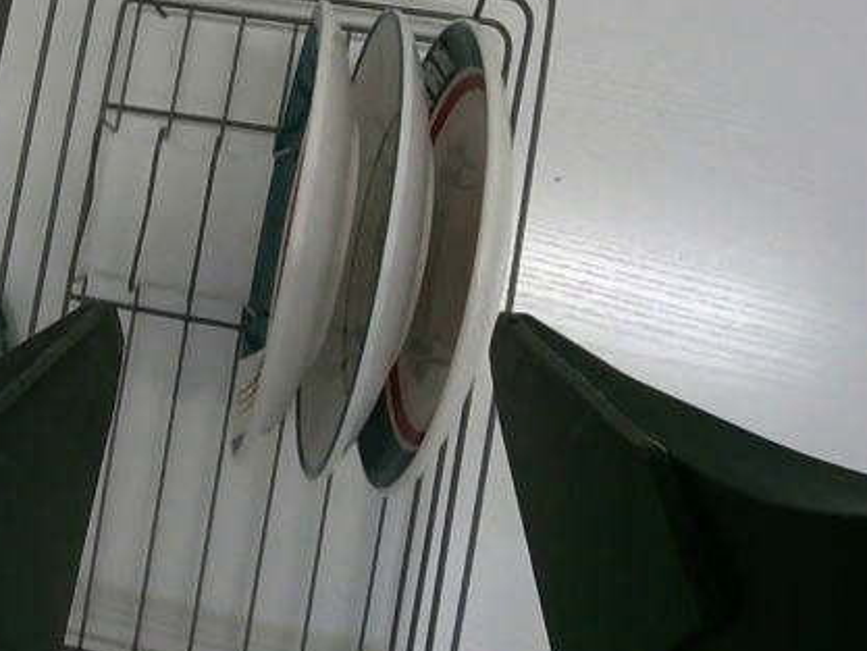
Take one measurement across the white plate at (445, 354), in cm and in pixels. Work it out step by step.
Physical size ≈ 15.5 cm
Opposite edges: (411, 481), (485, 50)
Apparent size = √((485 - 411)² + (481 - 50)²) = 437 px
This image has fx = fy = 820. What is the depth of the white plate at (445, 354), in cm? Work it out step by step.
Distance from the camera = focal length × physical size / apparent size = 820 × 15.5 / 437 = 29.1 cm
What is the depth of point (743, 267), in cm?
43.4
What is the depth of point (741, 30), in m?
0.441
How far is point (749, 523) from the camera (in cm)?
6.3
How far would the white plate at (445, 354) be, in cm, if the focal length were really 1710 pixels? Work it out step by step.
Distance from the camera = focal length × physical size / apparent size = 1710 × 15.5 / 437 = 60.7 cm
